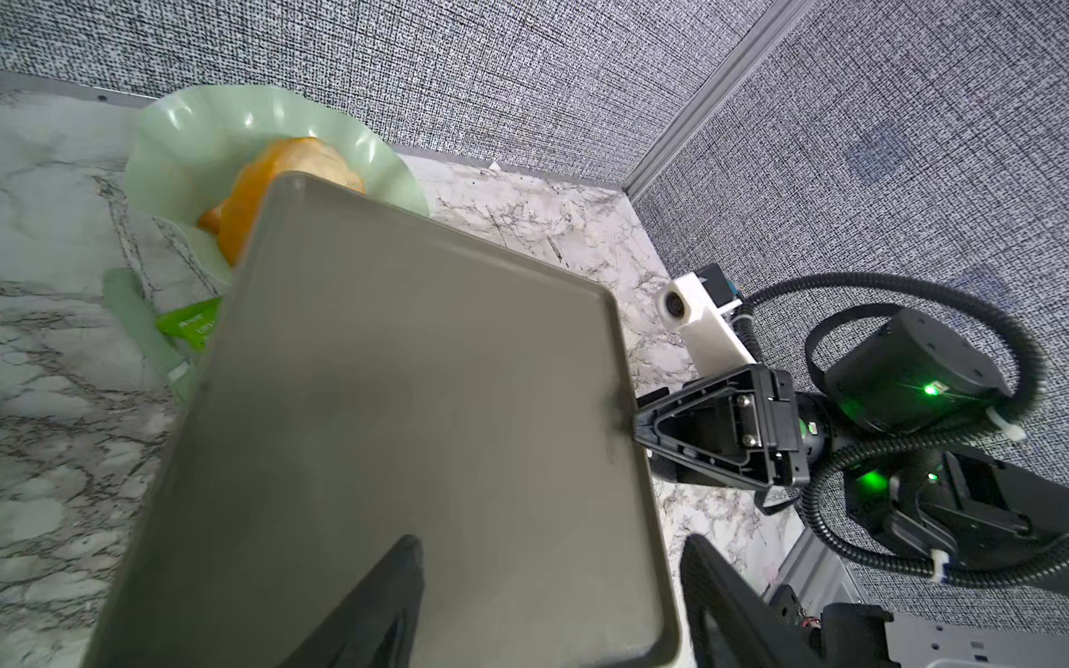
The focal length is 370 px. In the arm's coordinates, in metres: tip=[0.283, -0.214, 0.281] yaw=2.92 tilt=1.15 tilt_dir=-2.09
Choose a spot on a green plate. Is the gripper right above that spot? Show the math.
Green plate: at (206, 128)
Going straight down, the gripper lands at: (446, 568)
Offset right in the picture: about -0.212 m
Offset up in the picture: about 0.313 m
Picture right, in the arm's axes = (cos(yaw), sin(yaw)) = (cos(2.92), sin(2.92)) = (-0.976, 0.220)
Picture up, in the arm's axes = (-sin(yaw), cos(yaw)) = (-0.220, -0.976)
Move = offset right * picture right + offset up * picture up = -0.212 * (-0.976, 0.220) + 0.313 * (-0.220, -0.976) = (0.138, -0.352) m
Goal = tip + move = (0.283, -0.214) + (0.138, -0.352) = (0.421, -0.566) m
Distance to move = sqrt(0.138^2 + (-0.352)^2) = 0.378 m
Lined up (within 0.02 m)? 0.378 >= 0.02, so no
